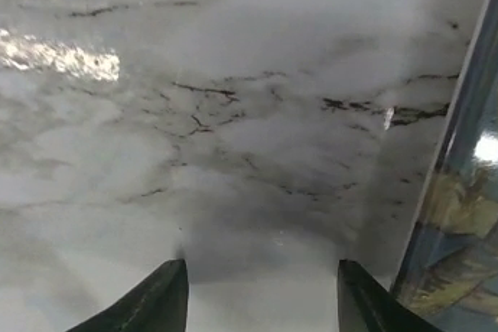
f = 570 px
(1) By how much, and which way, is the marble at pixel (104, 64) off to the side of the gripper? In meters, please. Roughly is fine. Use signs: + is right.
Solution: -0.03
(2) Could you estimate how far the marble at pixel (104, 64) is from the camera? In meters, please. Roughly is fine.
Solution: 0.12
